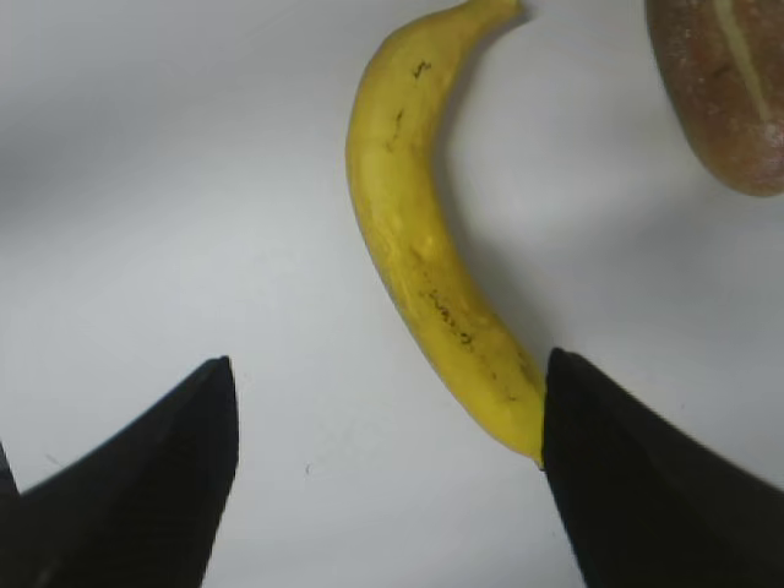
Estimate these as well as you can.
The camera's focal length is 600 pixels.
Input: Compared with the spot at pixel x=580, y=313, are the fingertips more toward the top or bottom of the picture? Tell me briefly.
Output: The fingertips are closer to the bottom edge than the spot at pixel x=580, y=313.
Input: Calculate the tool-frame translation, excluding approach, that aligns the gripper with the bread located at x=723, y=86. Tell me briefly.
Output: Go 11.9 centimetres to the right and 4.5 centimetres up.
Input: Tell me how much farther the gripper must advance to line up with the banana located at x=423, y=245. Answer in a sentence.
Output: Depth-wise, along the approach, the banana located at x=423, y=245 lies in front of the fingers by 11.9 centimetres.
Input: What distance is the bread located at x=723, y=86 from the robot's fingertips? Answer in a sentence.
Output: Measured at the fingertips, my distance to the bread located at x=723, y=86 is 17.2 centimetres.
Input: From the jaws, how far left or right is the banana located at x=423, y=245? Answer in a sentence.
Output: Relative to the jaws, the side-to-side position of the banana located at x=423, y=245 is 1.6 centimetres to the right.
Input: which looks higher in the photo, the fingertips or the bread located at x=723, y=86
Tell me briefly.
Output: The bread located at x=723, y=86 is higher in the photo.
